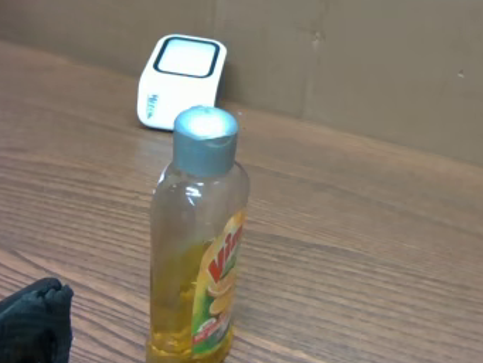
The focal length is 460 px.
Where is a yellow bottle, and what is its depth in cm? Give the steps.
Pixel: (200, 196)
Edge pixels: (152, 242), (237, 252)
Apparent size = sqrt((237 - 152)^2 + (252 - 242)^2) = 86 px
Real size ≈ 4.4 cm
Depth = focal length * real size / apparent size = 460 * 4.4 / 86 = 23.5 cm
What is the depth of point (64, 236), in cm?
36.6
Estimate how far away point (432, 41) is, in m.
0.576
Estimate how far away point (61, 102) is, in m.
0.578
